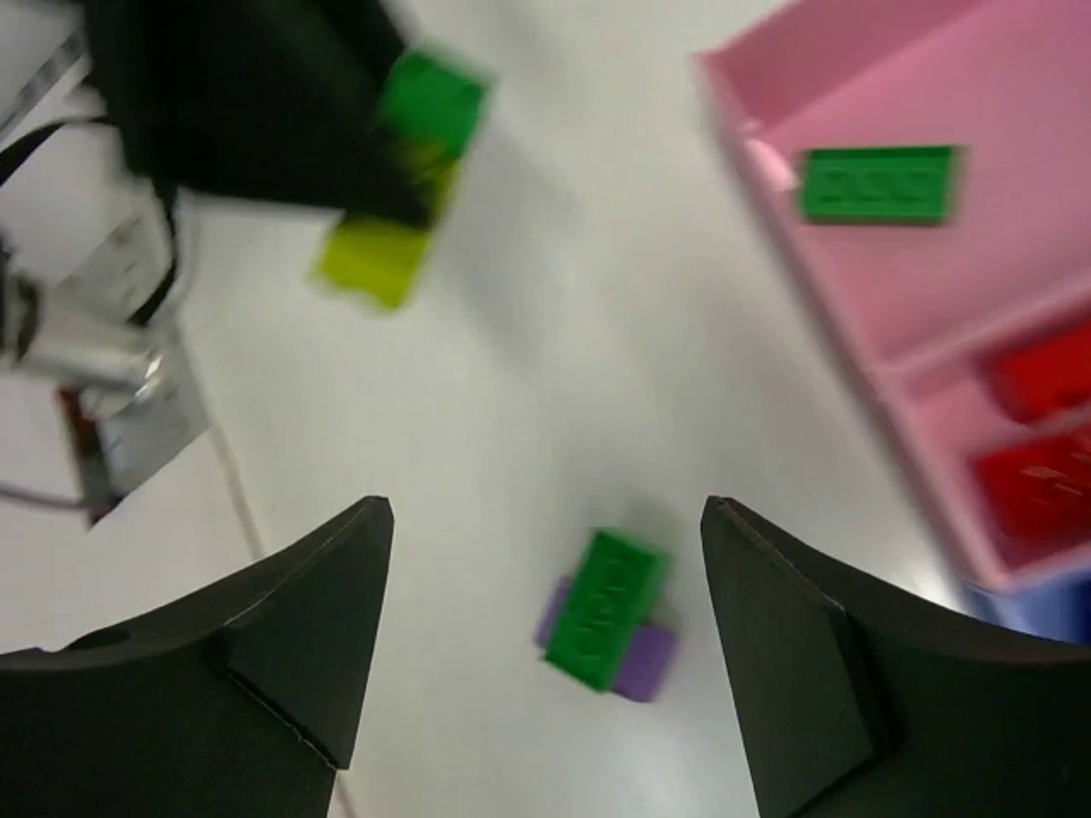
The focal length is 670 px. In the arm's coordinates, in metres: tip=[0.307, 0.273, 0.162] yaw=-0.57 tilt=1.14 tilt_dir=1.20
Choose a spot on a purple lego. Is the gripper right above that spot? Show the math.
Purple lego: at (638, 682)
Going straight down, the gripper lands at: (701, 547)
Gap right in the picture ≈ -0.028 m
Gap up in the picture ≈ -0.057 m
Picture right, in the arm's axes = (cos(yaw), sin(yaw)) = (cos(-0.57), sin(-0.57)) = (0.842, -0.540)
Picture up, in the arm's axes = (-sin(yaw), cos(yaw)) = (0.540, 0.842)
Move = gap right × picture right + gap up × picture up = -0.028 × (0.842, -0.540) + (-0.057) × (0.540, 0.842) = (-0.054, -0.033) m
Goal = tip + move = (0.307, 0.273) + (-0.054, -0.033) = (0.253, 0.240) m
Distance to move = √((-0.054)² + (-0.033)²) = 0.063 m
Lined up (within 0.02 m)? 0.063 ≥ 0.02, so no
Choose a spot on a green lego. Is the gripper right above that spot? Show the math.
Green lego: at (854, 186)
Going straight down, the gripper lands at: (701, 547)
Gap right in the picture ≈ 0.080 m
Gap up in the picture ≈ 0.152 m
Picture right, in the arm's axes = (cos(yaw), sin(yaw)) = (cos(-0.57), sin(-0.57)) = (0.842, -0.540)
Picture up, in the arm's axes = (-sin(yaw), cos(yaw)) = (0.540, 0.842)
Move = gap right × picture right + gap up × picture up = 0.080 × (0.842, -0.540) + 0.152 × (0.540, 0.842) = (0.149, 0.085) m
Goal = tip + move = (0.307, 0.273) + (0.149, 0.085) = (0.456, 0.358) m
Distance to move = √(0.149² + 0.085²) = 0.172 m
Lined up (within 0.02 m)? 0.172 ≥ 0.02, so no
